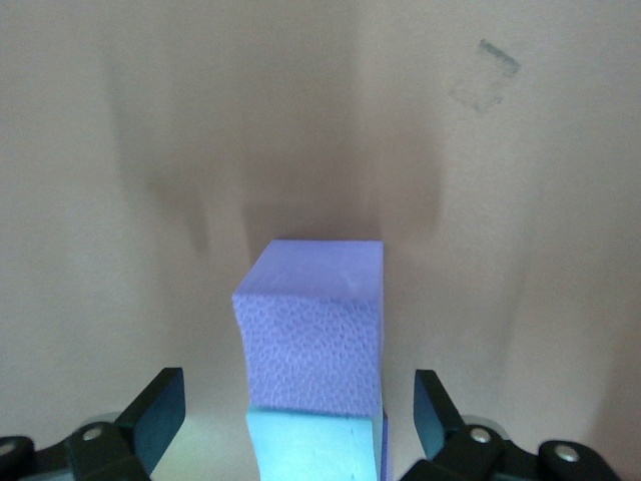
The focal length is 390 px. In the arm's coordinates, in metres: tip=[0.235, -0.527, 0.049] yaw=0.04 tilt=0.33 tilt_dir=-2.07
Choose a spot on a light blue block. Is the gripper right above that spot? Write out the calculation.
Light blue block: at (298, 446)
Going straight down, the gripper lands at: (301, 385)
Offset right in the image ~ -0.003 m
Offset up in the image ~ -0.036 m
Image right, in the arm's axes = (cos(yaw), sin(yaw)) = (cos(0.04), sin(0.04)) = (0.999, 0.040)
Image up, in the arm's axes = (-sin(yaw), cos(yaw)) = (-0.040, 0.999)
Move = offset right * image right + offset up * image up = -0.003 * (0.999, 0.040) + (-0.036) * (-0.040, 0.999) = (-0.002, -0.036) m
Target = tip + move = (0.235, -0.527) + (-0.002, -0.036) = (0.233, -0.563) m
Length of the move = sqrt((-0.002)**2 + (-0.036)**2) = 0.036 m
Lined up (within 0.02 m)? 0.036 >= 0.02, so no
